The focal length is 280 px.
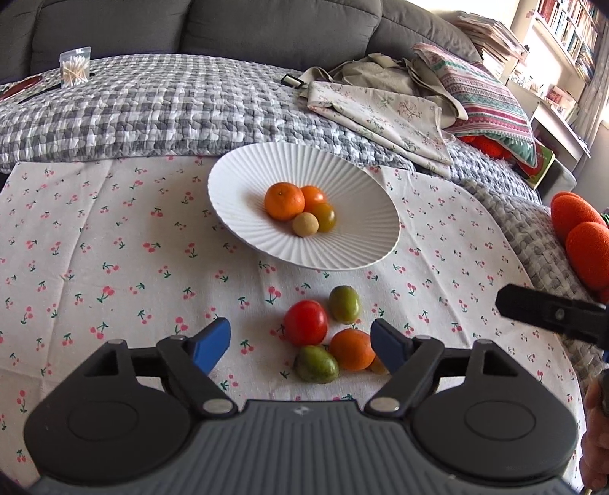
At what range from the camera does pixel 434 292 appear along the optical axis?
30.3 cm

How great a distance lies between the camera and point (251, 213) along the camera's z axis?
0.288m

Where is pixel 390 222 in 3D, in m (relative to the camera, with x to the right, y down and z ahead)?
(0.102, -0.038, 0.309)

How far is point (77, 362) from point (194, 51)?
2.749ft

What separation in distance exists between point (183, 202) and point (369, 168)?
0.920 feet

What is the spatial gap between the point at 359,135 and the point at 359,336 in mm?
365

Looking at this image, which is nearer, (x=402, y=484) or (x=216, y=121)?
(x=402, y=484)

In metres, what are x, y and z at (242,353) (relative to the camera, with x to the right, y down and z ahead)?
(-0.045, 0.075, 0.206)

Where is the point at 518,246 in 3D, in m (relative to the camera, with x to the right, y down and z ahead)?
(0.372, -0.017, 0.380)

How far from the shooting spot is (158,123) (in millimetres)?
328

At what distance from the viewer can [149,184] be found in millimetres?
306

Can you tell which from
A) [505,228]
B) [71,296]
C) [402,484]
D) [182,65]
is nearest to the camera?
[402,484]

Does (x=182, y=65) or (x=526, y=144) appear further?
(x=526, y=144)

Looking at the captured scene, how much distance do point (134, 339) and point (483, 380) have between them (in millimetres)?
224

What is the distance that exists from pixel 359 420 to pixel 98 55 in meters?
0.985

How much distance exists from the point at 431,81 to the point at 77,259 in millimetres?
834

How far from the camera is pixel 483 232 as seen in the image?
0.393 metres

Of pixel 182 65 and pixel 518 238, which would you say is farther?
pixel 182 65

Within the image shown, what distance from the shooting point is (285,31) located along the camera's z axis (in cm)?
62.8

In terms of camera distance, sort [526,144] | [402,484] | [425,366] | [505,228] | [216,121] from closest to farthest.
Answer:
[402,484]
[425,366]
[216,121]
[505,228]
[526,144]

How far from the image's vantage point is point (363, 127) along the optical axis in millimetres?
446

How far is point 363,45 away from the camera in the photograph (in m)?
0.706

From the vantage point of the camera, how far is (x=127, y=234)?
0.817 feet
